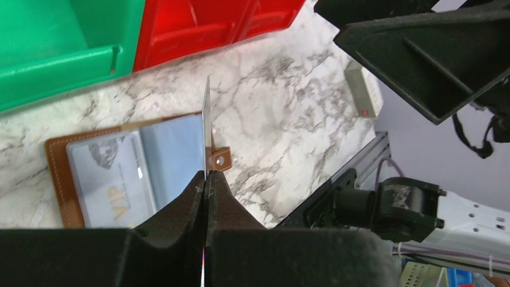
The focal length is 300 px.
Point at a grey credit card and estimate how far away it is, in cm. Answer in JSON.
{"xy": [105, 157], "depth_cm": 23.0}
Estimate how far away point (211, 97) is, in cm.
32.2
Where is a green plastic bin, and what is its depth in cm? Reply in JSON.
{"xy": [35, 30], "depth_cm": 20.3}
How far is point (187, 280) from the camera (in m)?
0.065
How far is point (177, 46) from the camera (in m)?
0.243
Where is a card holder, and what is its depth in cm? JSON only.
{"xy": [218, 159], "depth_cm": 30.1}
